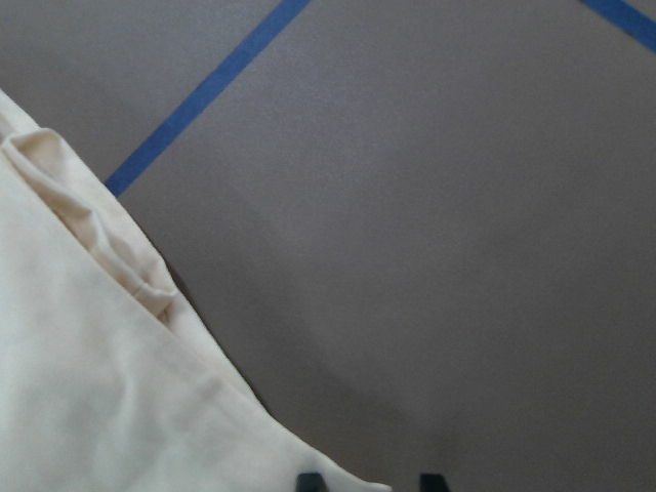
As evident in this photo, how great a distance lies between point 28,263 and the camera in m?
0.164

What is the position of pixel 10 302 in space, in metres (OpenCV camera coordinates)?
(-0.110, 0.020, 0.164)

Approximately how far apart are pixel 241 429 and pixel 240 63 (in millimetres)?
148

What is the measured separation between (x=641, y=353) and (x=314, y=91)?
0.502 feet

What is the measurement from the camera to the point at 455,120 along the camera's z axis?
0.600 ft

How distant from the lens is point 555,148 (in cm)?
17.4

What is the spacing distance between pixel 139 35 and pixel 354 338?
16.7 centimetres

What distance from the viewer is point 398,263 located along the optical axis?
0.581 ft

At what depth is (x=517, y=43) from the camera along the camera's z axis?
18.4 cm

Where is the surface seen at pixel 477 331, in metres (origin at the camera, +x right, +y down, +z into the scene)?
(0.052, 0.031, 0.168)

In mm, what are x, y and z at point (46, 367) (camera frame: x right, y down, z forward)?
(-94, 41, 158)

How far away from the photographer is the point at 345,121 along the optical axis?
191 mm

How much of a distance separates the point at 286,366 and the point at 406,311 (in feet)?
0.162

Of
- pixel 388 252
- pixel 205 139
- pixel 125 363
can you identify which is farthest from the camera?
pixel 205 139

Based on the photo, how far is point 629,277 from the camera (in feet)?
0.532

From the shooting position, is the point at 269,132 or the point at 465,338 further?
the point at 269,132

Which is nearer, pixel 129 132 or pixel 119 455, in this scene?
pixel 119 455

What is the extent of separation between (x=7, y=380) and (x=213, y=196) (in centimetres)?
9.7

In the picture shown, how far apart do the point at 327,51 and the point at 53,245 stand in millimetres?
129

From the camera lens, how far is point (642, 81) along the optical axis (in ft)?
0.568

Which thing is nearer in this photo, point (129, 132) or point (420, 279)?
point (420, 279)

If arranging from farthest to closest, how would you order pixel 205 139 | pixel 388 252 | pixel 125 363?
pixel 205 139 > pixel 388 252 > pixel 125 363

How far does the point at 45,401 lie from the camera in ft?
0.517
